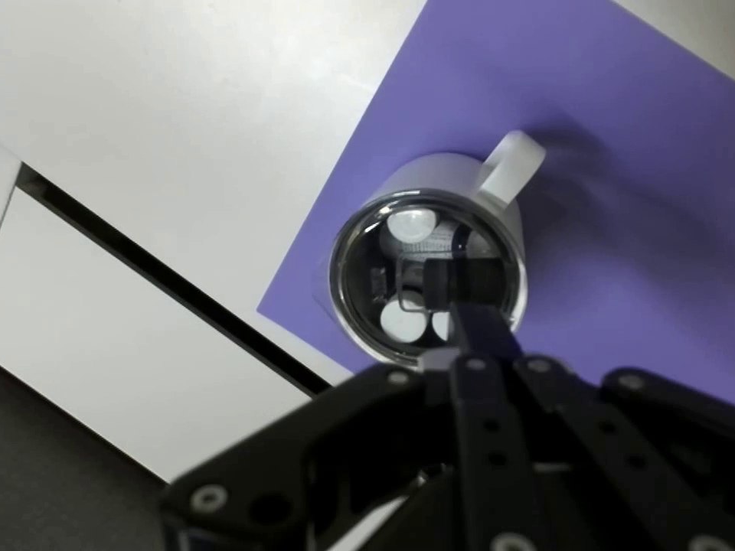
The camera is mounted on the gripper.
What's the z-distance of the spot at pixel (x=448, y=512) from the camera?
8.5 centimetres.
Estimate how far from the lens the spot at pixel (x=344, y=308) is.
25.6 centimetres.
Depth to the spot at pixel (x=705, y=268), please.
30.6 centimetres.
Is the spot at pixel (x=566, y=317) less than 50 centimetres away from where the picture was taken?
Yes.
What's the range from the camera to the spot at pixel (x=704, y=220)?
29.7 centimetres.
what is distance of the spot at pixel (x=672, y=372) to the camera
33.2 centimetres.
